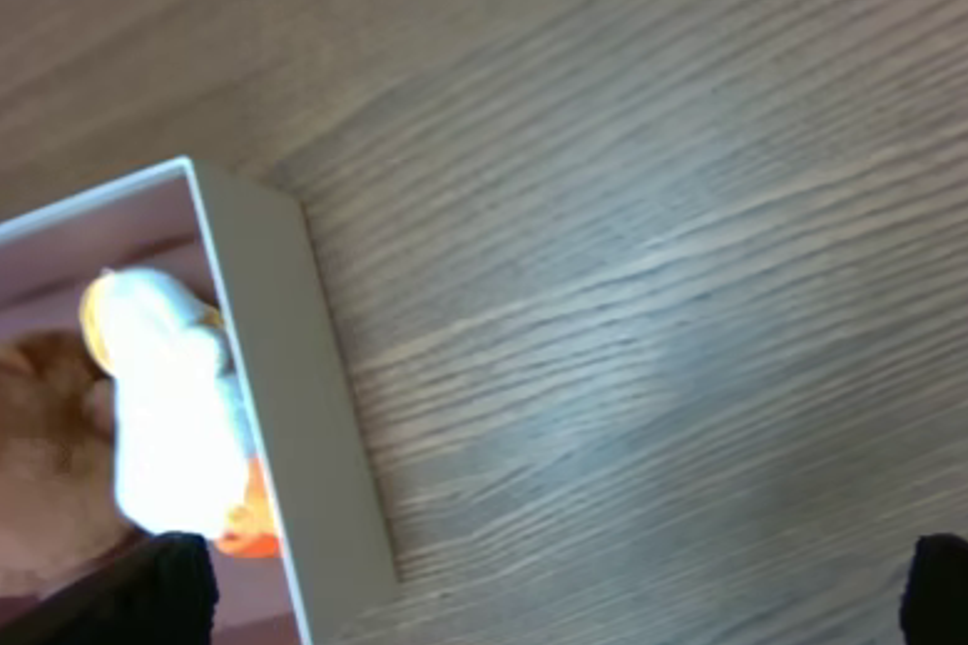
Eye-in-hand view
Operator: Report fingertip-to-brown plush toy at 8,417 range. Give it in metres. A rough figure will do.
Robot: 0.33 meters away.
